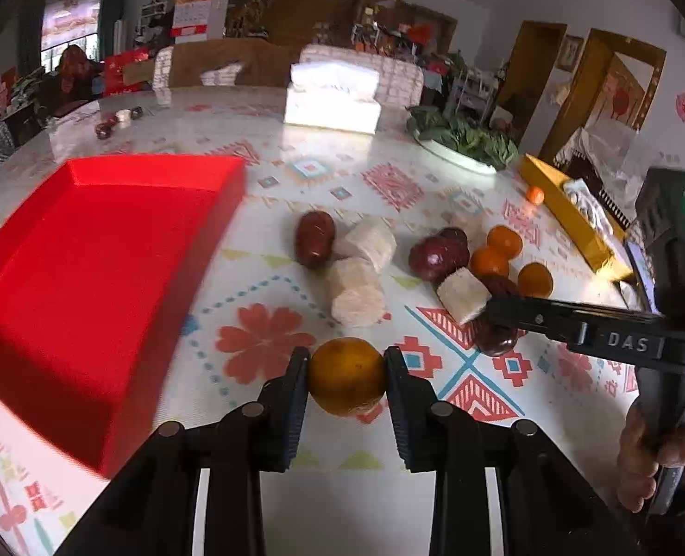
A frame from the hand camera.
[request] What distance is the yellow box at column 570, row 213 from the camera at? (Unit: millimetres)
[reply] 340 mm
[request] Work out how much farther the spot at column 530, row 78 lies from the camera than the spot at column 317, row 356 does. (Unit: millimetres)
[reply] 2092 mm
[request] How far off is the spot at column 154, row 290 from whoever took this picture? (Unit: millimetres)
[reply] 152 mm
[request] Depth of the spot at column 239, row 142 from the viewer? (Unit: millimetres)
[reply] 313 mm
[request] Tell me if the spot at column 358, row 308 is nearer to the camera than 60 mm.
[reply] No
[request] Please tell me the depth of the spot at column 191, row 406 as seen from the camera. (Unit: millimetres)
[reply] 116 mm
[request] Is the spot at column 433, row 58 less than 870 mm from the camera?
[reply] No
